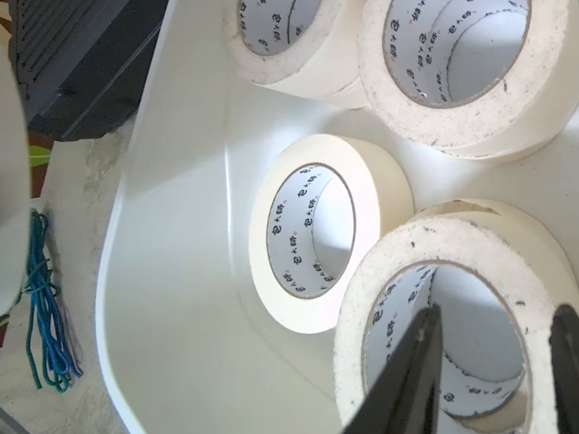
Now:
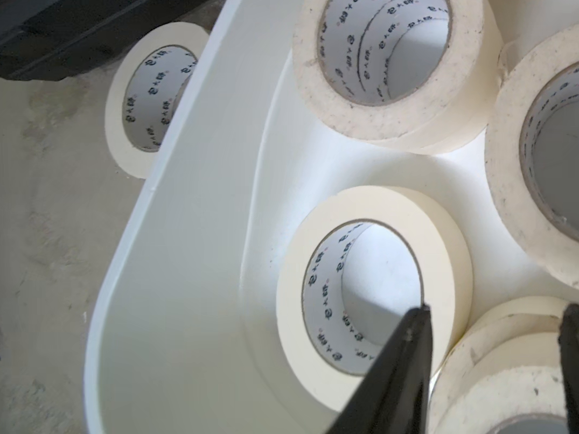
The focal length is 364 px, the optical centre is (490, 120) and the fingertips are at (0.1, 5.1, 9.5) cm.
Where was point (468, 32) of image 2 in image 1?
out of view
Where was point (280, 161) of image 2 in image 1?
[246, 141]
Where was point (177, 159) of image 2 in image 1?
[146, 140]
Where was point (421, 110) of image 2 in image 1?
[311, 43]
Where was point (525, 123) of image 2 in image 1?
[387, 26]
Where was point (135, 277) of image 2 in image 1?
[130, 257]
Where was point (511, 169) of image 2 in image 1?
[377, 66]
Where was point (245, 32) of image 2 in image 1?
[187, 27]
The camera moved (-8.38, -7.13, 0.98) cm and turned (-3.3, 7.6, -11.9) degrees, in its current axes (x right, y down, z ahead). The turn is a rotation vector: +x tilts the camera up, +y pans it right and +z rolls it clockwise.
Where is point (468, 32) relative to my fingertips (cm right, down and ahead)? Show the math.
In image 1: out of view, so can't triangulate
Estimated depth ≈ 18.5 cm
Right of the camera ≈ -1.1 cm
Down from the camera ≈ -4.2 cm
Offset = (right, down, depth) − fingertips = (-1.1, -4.2, 18.5) − (0.1, 5.1, 9.5) = (-1.2, -9.3, 9.0) cm
Between the fingers? no
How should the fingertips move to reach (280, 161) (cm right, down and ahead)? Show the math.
In image 1: (246, 141)
Lens distortion: small
Corrected for the turn = (246, 141) rotated by (3.3, -7.6, 11.9) degrees = (172, 60)
Shift in x = 172 − 280 = -108 px
Pixels from centre = 172 − 490 = -318 px
Depth = (focal length × move right − pixels from centre × move ahead) ÷ shift = (364 × (-8.38) − (-318) × 0.98) ÷ (-108) = (-3050.32 − (-311.64)) ÷ (-108) = -2738.68 ÷ (-108) = 25.4 cm
Right of the camera ≈ -14.7 cm
Down from the camera ≈ 2.7 cm
Offset = (right, down, depth) − fingertips = (-14.7, 2.7, 25.4) − (0.1, 5.1, 9.5) = (-14.8, -2.4, 15.9) cm
Between the fingers? no
